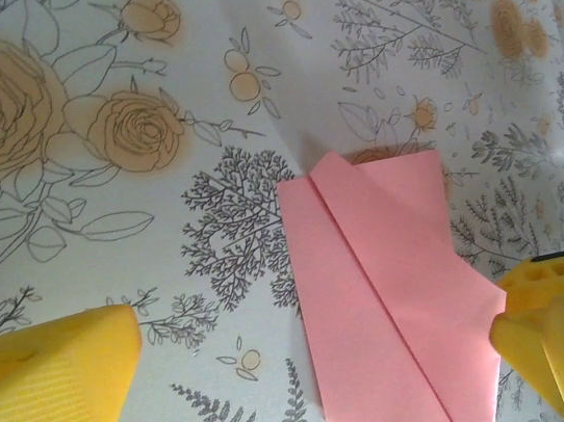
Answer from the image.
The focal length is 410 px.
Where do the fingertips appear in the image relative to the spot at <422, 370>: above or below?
In the image, the fingertips are above the spot at <422, 370>.

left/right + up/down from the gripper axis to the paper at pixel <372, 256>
The gripper should go 0.6in to the right and 1.7in down.

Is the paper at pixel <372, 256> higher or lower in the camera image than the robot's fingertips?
The paper at pixel <372, 256> is higher in the camera image.

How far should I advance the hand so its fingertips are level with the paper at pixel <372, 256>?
3.2in in the pointing direction.

